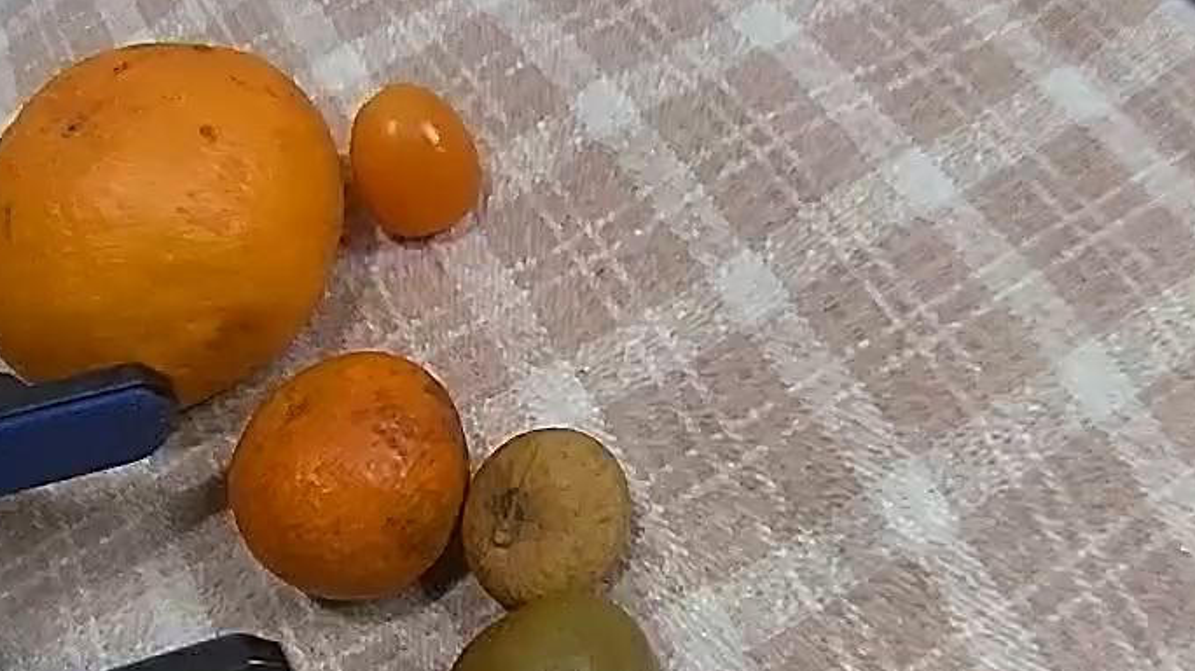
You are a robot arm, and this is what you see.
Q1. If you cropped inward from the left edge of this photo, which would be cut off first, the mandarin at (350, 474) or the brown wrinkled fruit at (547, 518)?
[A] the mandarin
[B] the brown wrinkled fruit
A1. [A]

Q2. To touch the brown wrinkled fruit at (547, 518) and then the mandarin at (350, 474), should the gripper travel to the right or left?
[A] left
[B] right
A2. [A]

